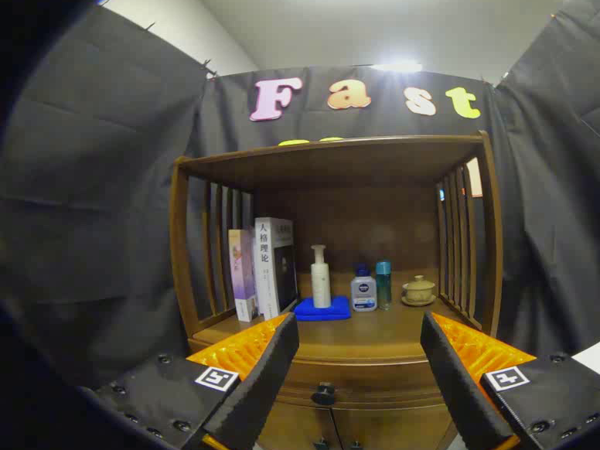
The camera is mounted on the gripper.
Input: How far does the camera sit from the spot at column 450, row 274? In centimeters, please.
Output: about 50.1 centimeters
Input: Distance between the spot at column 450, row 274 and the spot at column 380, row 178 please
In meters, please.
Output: about 0.310 meters
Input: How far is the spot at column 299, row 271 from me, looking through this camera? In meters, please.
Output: about 0.713 meters
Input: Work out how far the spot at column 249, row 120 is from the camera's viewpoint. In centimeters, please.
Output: about 141.4 centimeters
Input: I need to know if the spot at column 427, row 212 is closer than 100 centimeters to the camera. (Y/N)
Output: Y
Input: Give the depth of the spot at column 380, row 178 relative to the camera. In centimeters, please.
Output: about 56.1 centimeters
